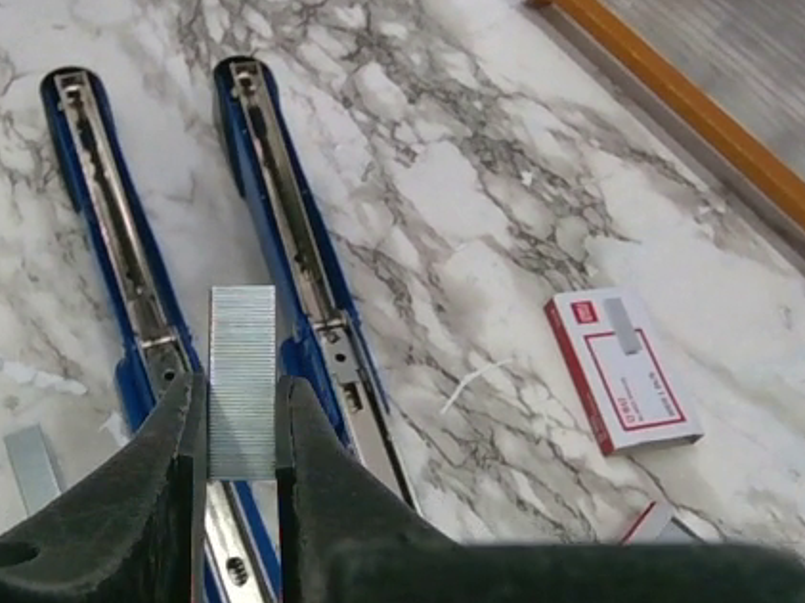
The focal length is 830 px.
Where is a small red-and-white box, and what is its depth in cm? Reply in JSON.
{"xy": [637, 412], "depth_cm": 31.8}
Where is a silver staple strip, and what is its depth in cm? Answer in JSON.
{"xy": [243, 303], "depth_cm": 16.5}
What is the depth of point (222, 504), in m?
0.27
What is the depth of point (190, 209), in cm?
36.2
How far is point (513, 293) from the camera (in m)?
0.36
